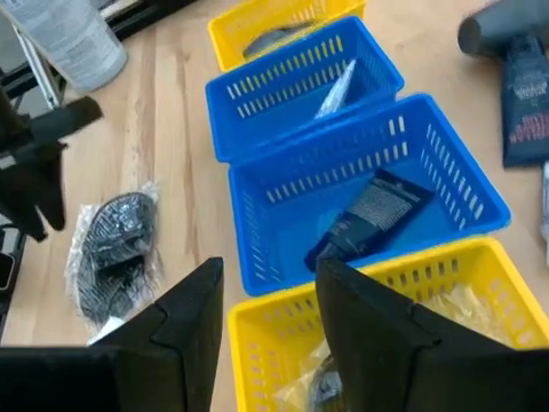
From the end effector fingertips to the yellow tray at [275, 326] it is 140 mm.
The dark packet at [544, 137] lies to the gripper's right.
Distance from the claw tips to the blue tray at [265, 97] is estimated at 302 mm.
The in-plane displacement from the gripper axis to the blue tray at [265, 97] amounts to 23 mm to the right and 28 mm up.
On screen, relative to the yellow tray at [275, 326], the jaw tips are higher.
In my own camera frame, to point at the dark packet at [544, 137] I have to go up.
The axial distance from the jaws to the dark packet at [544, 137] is 155 mm.
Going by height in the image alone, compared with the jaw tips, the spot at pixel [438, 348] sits lower.
